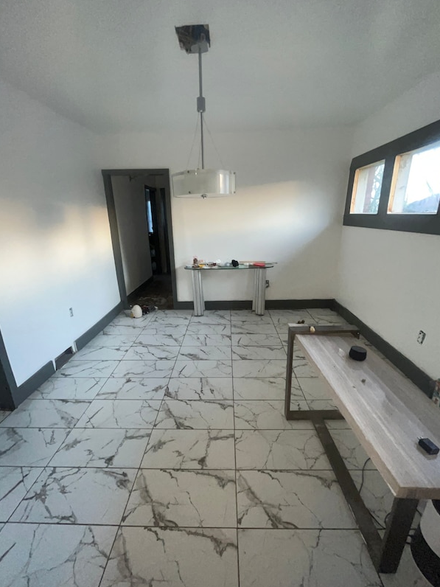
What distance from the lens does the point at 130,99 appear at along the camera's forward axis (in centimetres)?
252

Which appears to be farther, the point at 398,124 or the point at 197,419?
the point at 398,124

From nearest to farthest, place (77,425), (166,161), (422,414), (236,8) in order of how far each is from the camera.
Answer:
(422,414), (236,8), (77,425), (166,161)

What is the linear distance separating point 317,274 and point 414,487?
11.7 ft

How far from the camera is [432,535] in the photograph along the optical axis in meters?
1.08

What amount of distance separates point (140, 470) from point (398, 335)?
8.63ft

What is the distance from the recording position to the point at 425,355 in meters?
2.27

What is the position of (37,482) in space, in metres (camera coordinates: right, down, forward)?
(-1.12, 1.16, 1.57)

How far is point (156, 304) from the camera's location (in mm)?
4671

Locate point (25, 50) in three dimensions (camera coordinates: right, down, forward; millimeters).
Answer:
(-1282, -1600, 1736)

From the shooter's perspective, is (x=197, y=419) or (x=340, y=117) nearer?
(x=197, y=419)

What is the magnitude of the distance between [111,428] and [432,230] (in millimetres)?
3049

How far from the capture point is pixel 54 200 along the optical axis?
273 cm

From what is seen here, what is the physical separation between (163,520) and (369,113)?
427 cm

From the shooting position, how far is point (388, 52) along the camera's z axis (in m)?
1.84

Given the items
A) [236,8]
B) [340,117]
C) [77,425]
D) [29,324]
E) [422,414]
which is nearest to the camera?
[422,414]

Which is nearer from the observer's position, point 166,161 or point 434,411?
point 434,411

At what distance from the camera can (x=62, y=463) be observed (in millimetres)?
1695

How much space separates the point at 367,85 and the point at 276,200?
167 centimetres

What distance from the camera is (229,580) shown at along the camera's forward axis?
1131 mm

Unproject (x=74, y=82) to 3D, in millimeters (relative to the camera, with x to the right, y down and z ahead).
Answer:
(-1213, -1758, 2195)

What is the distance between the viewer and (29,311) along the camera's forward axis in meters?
2.37

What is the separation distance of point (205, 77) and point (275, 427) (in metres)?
2.81
